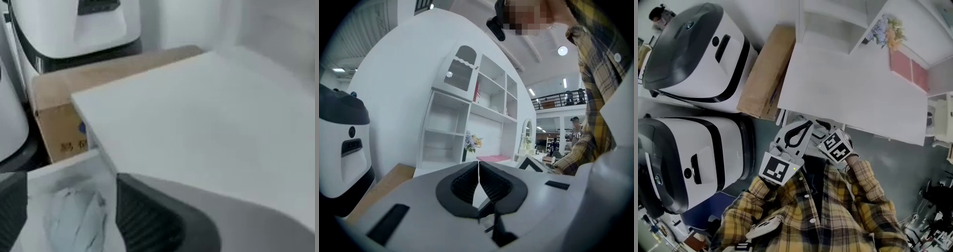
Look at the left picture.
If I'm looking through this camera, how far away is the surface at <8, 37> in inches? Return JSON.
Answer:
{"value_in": 25.3}
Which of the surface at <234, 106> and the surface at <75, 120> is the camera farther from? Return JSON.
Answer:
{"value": "surface at <75, 120>"}
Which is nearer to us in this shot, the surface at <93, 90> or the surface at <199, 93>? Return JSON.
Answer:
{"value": "surface at <93, 90>"}
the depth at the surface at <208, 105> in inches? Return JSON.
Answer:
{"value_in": 10.9}
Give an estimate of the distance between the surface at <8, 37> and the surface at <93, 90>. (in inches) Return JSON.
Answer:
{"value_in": 35.8}
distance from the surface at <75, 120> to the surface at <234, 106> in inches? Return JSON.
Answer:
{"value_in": 12.2}
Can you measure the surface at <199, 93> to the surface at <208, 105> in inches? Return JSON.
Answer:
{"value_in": 1.2}
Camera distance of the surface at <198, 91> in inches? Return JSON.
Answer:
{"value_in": 11.7}
